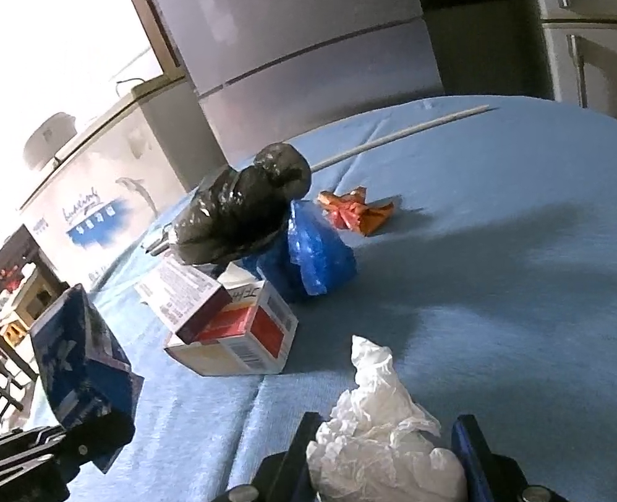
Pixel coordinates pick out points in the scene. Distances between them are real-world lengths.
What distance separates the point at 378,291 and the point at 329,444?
0.19m

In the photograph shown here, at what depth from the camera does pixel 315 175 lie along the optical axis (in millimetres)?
525

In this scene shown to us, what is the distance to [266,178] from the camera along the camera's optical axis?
0.828 feet

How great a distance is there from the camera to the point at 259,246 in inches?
9.87

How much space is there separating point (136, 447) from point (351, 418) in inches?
9.29

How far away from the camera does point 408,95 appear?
2.459 feet

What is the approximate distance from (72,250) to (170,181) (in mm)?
782

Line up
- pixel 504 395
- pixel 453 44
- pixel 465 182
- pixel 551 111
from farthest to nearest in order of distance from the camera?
pixel 453 44 > pixel 551 111 > pixel 465 182 > pixel 504 395

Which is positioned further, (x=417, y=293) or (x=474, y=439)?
(x=417, y=293)

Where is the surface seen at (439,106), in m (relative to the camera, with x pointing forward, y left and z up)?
(0.609, -0.214, 0.261)

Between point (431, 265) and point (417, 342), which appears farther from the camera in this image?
point (431, 265)

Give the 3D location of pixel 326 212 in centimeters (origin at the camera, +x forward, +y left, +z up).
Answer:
(37.2, -1.7, 3.8)

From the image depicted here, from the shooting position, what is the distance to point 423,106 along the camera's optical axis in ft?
2.09

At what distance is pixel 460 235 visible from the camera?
0.28 meters

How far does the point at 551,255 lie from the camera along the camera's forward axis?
22.7 centimetres

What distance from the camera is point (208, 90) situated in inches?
34.33

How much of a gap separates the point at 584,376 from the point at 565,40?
0.76 meters

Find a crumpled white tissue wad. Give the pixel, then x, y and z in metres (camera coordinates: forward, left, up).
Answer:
(384, 461), at (0.083, -0.017, -0.052)

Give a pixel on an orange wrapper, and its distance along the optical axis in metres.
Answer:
(355, 212), 0.332 metres
